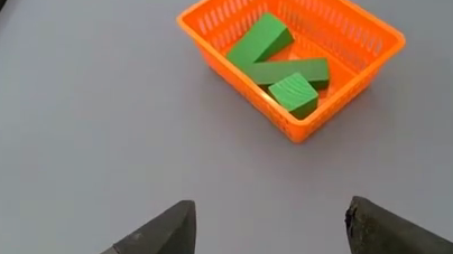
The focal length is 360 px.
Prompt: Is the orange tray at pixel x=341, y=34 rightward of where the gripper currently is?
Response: Yes.

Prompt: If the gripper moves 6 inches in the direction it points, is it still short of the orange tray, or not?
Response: Yes.

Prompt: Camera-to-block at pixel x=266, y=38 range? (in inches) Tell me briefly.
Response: 13.1 inches or so.

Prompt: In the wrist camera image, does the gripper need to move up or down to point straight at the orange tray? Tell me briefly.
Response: Shift up, then it points at the orange tray.

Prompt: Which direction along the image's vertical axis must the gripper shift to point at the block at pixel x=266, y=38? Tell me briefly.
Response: Up in the wrist-cam view.

